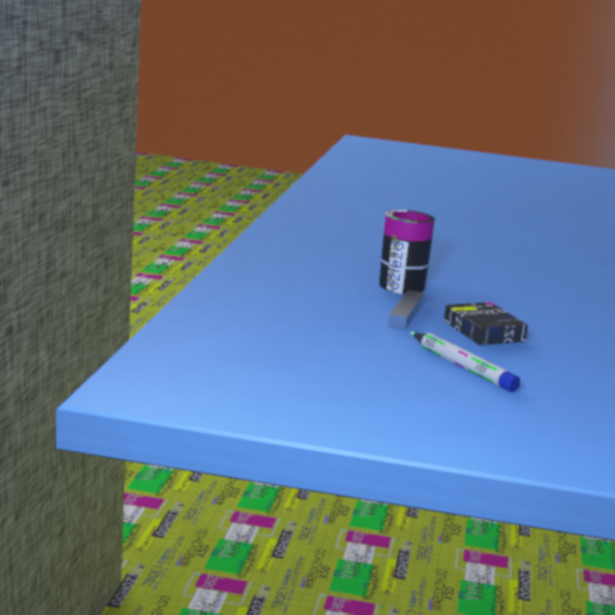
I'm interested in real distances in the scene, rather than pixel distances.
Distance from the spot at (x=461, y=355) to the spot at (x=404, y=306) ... 10.3 centimetres
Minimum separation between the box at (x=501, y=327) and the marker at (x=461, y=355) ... 3.6 centimetres
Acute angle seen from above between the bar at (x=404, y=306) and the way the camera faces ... 16°
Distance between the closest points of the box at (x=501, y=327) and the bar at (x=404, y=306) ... 2.4 centimetres
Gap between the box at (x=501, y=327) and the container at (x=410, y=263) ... 6.8 centimetres
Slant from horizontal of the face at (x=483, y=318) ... 0°
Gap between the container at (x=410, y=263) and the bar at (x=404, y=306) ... 2.2 centimetres
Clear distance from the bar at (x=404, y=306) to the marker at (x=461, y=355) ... 2.1 centimetres
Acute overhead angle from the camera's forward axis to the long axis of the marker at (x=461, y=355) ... 38°
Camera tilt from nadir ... 71°
